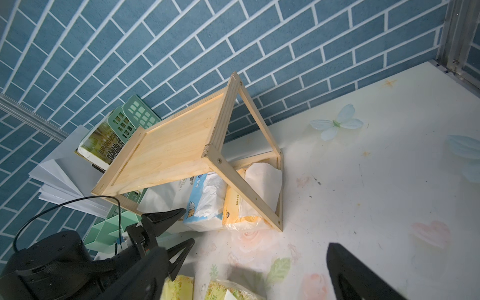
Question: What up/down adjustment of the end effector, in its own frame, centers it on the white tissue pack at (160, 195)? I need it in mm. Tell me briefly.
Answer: Go 183 millimetres down.

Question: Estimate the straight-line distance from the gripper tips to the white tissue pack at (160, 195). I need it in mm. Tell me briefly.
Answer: Roughly 387 millimetres.

